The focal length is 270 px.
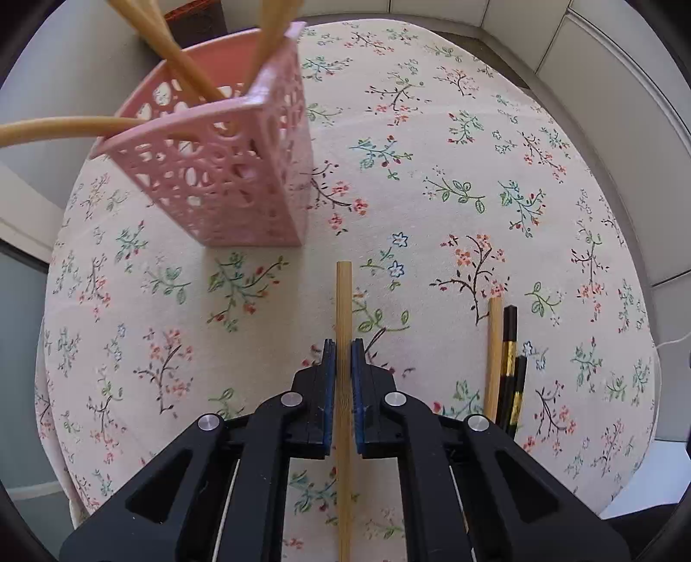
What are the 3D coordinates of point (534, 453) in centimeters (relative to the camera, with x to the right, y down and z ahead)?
(12.5, 11.3, 11.4)

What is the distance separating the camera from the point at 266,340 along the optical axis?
138 millimetres

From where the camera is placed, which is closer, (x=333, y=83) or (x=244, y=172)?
(x=244, y=172)

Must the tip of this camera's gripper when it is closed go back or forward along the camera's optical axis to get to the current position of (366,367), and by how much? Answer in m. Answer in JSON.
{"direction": "back", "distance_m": 0.033}

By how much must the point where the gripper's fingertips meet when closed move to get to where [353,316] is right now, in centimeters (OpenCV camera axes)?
(0.5, -1.7, 1.1)

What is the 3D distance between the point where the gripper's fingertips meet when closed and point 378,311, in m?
0.029

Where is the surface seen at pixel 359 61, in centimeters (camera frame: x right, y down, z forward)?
(1.3, -22.1, 19.7)

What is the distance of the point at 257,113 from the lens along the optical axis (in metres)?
0.059

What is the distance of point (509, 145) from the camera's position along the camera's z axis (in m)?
0.174

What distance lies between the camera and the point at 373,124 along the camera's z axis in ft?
0.581

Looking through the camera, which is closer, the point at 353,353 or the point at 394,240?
the point at 353,353

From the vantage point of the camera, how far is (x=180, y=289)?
0.146 metres

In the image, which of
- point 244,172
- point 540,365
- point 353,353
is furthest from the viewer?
point 540,365

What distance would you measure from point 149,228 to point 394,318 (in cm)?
18.5

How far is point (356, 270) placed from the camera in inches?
5.81

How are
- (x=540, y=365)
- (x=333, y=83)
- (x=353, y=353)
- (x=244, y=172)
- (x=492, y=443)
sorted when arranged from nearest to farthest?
(x=492, y=443)
(x=244, y=172)
(x=353, y=353)
(x=540, y=365)
(x=333, y=83)

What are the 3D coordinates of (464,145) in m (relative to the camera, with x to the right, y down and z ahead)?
(0.092, -0.106, 0.172)

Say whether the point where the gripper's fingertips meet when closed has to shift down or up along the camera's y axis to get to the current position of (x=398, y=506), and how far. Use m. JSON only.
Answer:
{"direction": "down", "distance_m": 0.095}

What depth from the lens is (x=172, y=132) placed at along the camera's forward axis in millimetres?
59

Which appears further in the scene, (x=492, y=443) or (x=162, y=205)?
(x=162, y=205)

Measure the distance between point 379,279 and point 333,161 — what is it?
8.8 centimetres

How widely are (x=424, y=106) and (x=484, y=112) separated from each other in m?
0.063

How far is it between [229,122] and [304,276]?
0.318 ft

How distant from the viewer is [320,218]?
156 millimetres

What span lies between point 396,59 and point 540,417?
33.7cm

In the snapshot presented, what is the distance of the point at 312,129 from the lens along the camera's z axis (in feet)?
0.580

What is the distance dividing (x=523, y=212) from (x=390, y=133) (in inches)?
4.50
